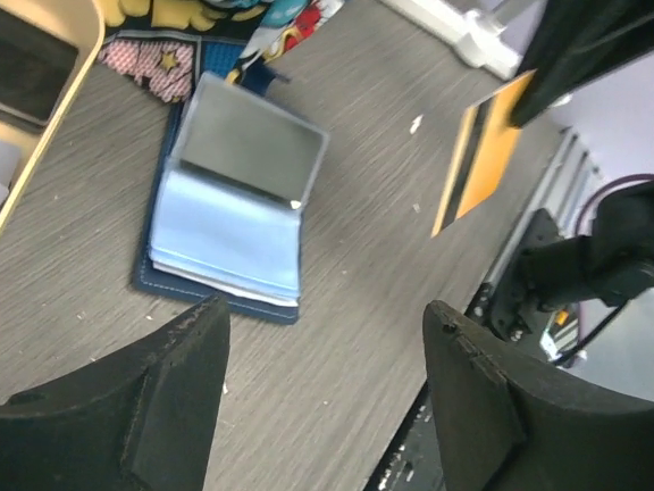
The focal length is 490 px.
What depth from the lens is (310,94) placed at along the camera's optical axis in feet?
1.28

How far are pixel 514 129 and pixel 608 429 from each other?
20.5 cm

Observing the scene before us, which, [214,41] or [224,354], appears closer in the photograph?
[224,354]

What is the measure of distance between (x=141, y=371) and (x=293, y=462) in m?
0.23

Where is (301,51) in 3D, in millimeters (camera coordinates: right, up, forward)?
(-21, 158, 400)

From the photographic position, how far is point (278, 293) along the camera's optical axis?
30.3cm

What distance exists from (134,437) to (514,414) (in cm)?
5.8

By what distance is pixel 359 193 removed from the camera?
39.3cm

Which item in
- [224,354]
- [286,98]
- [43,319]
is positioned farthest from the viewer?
[286,98]

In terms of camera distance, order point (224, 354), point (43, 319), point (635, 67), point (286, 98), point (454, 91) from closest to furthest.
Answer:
point (224, 354)
point (43, 319)
point (286, 98)
point (454, 91)
point (635, 67)

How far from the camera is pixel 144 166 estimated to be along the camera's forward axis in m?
0.29

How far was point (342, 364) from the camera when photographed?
1.093 ft

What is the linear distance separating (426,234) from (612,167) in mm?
439

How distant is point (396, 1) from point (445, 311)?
17.93 inches

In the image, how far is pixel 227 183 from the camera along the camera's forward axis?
0.31 metres

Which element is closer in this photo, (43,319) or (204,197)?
(43,319)

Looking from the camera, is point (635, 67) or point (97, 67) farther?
point (635, 67)

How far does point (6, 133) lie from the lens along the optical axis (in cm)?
24.2

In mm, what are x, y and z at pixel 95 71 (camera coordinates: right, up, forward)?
(-135, 102, 286)

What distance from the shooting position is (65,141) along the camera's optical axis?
26.5cm

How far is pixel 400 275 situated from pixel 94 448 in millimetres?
343

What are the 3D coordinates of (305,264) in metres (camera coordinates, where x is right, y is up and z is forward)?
(-0.014, -0.013, 0.339)

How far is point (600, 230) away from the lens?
1.383ft
